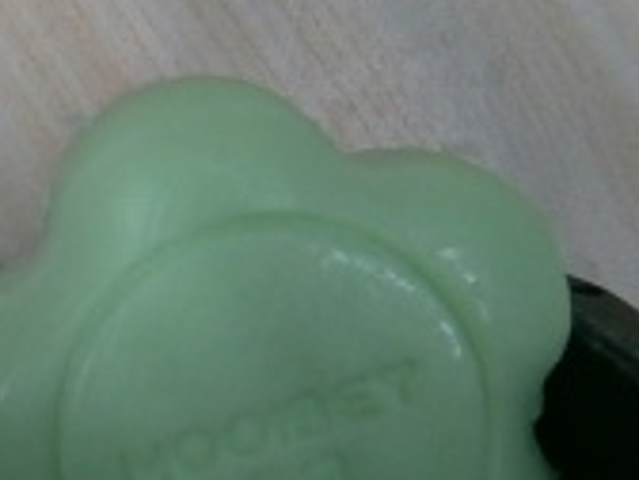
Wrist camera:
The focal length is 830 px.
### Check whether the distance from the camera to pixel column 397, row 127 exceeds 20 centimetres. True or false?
false

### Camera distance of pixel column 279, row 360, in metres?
The depth is 0.065 metres.

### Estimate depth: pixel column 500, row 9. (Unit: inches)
4.5 inches or so.

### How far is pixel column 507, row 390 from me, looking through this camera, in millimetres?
Roughly 75 millimetres.

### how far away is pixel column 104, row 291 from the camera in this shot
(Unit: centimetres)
6.3 centimetres or so.

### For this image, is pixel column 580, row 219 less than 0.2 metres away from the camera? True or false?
true

